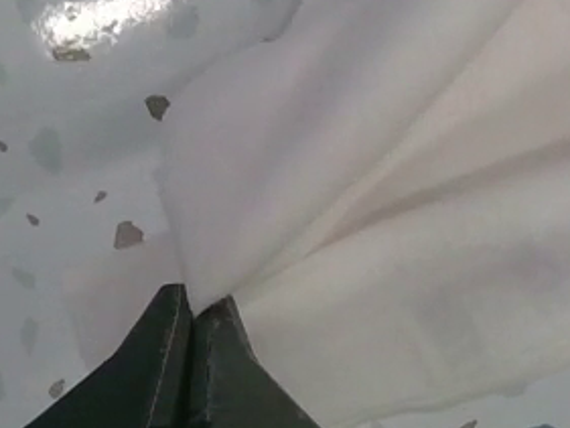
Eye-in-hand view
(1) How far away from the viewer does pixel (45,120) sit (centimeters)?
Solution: 27.7 cm
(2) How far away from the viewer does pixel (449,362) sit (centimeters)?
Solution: 30.6 cm
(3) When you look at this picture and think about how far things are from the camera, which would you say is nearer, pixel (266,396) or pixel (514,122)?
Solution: pixel (266,396)
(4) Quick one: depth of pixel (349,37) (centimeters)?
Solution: 27.0 cm
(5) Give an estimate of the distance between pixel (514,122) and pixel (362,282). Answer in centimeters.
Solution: 7.9 cm
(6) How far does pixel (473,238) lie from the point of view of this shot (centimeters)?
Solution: 29.0 cm
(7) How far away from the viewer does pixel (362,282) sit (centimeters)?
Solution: 29.4 cm
